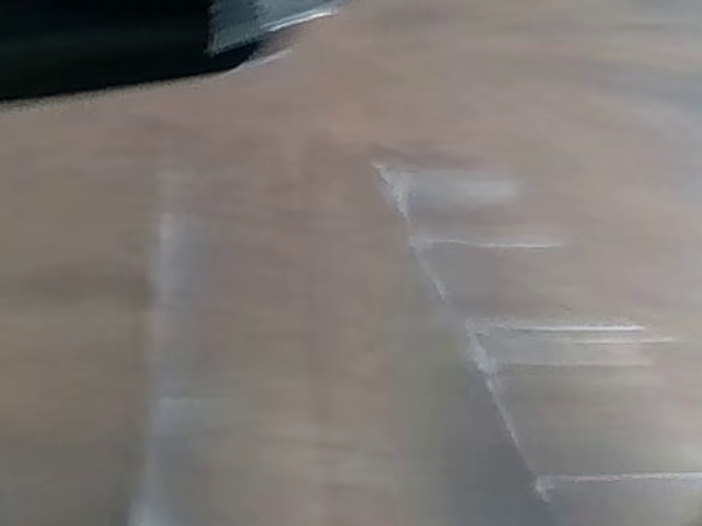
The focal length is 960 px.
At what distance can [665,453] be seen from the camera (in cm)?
70.2

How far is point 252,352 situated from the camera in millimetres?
574

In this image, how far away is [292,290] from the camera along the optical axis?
53.2 centimetres

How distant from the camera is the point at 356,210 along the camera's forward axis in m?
0.489

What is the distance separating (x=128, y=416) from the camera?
2.007 feet

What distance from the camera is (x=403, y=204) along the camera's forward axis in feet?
1.609

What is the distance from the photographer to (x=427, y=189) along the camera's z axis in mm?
485

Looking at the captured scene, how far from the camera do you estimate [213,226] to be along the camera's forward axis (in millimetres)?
488

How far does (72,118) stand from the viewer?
428mm
